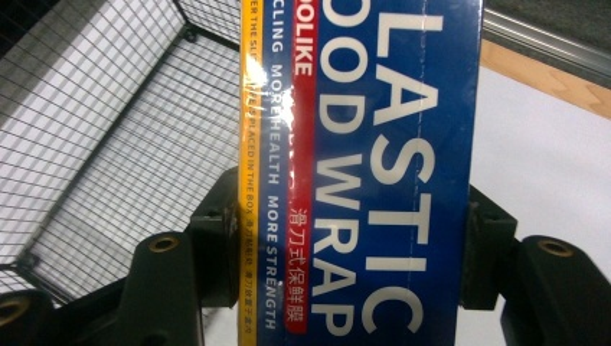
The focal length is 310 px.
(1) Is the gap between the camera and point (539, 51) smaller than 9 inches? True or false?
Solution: false
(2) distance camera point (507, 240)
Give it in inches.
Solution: 2.4 inches
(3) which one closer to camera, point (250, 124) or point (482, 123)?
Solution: point (250, 124)
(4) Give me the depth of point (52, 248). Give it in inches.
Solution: 12.5 inches
